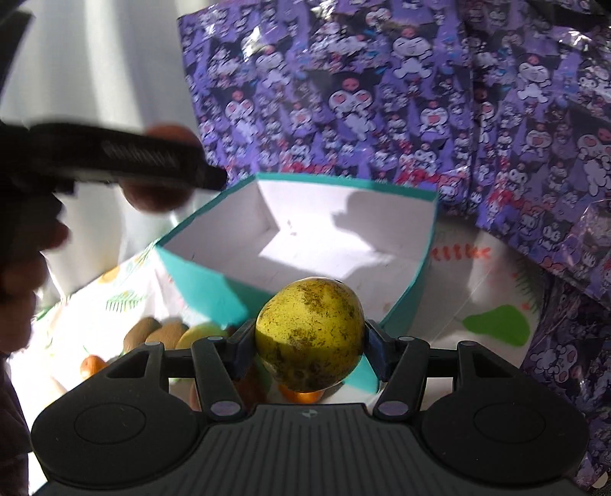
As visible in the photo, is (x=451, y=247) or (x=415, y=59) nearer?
(x=415, y=59)

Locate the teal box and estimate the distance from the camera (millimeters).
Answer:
(202, 282), 277 millimeters

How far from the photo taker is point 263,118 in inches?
17.41

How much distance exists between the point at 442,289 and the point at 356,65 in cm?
31.7

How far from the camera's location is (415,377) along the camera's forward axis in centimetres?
6.8

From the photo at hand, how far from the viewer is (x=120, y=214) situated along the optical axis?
473 millimetres

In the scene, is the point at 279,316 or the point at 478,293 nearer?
the point at 279,316

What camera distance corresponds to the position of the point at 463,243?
0.387 meters

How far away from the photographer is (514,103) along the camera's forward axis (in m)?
0.280

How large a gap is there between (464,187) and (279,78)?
0.323 m

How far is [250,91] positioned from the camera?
1.348 ft

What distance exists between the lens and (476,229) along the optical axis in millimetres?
404

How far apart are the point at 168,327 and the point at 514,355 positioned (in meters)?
0.392

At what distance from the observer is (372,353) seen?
0.111 m

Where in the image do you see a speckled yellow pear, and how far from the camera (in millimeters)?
(309, 340), 112 millimeters

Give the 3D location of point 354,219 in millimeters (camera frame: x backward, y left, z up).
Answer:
(-393, -62, 51)

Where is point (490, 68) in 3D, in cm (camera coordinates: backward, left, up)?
(-28.3, -26.3, 27.5)

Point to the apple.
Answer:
(160, 195)

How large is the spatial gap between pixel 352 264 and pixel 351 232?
0.162 ft

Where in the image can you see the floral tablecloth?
(493, 298)

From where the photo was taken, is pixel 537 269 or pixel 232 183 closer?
pixel 537 269
